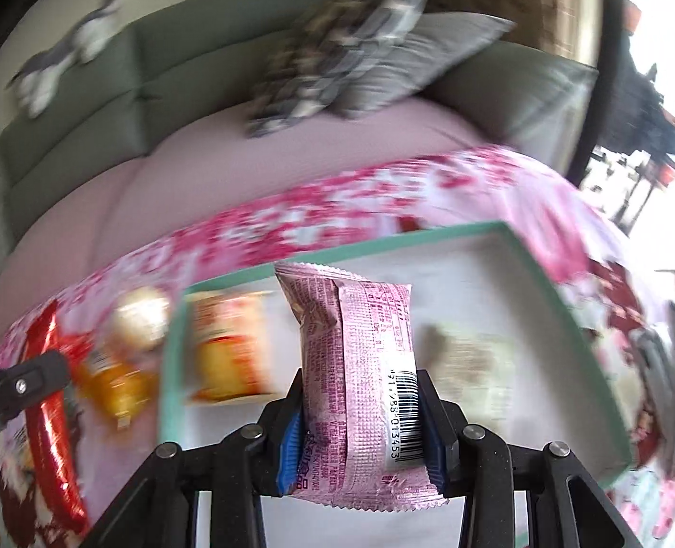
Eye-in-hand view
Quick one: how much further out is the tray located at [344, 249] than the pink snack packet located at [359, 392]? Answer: About 0.148 metres
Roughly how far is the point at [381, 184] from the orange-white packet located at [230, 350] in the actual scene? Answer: About 0.252 metres
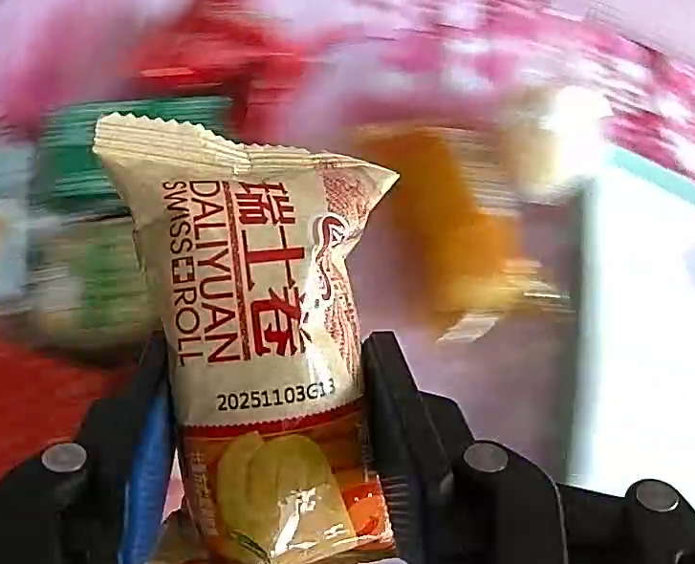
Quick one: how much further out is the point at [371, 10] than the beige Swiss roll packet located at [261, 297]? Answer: About 0.211 metres
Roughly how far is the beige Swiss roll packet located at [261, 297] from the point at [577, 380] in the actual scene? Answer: About 0.212 metres
